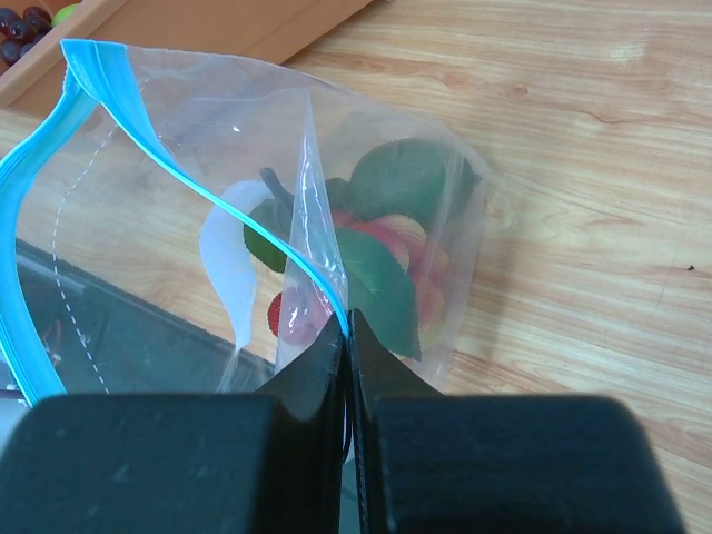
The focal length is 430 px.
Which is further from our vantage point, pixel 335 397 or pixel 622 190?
pixel 622 190

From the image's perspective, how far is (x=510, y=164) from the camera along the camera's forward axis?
302 mm

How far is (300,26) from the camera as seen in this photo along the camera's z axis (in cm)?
32.5

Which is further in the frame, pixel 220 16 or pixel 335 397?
pixel 220 16

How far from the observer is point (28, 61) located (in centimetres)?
26.1

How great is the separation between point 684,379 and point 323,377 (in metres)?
0.266

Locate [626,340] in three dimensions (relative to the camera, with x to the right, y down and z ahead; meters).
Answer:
(0.172, 0.047, 0.266)

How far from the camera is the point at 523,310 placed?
29.2 centimetres

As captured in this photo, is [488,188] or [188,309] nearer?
[488,188]

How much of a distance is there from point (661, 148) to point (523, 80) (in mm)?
99

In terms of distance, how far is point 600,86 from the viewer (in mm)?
282

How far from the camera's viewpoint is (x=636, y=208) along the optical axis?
0.269 meters

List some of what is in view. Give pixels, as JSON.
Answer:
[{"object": "bag", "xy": [167, 145]}, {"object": "fake food", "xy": [389, 239]}]

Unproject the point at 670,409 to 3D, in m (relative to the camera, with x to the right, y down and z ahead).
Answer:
(0.191, 0.087, 0.255)

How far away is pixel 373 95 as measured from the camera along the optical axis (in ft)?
1.143

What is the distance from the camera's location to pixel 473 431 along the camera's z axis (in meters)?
0.032

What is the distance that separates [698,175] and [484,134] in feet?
0.432

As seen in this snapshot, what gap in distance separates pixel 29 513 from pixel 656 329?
312 millimetres
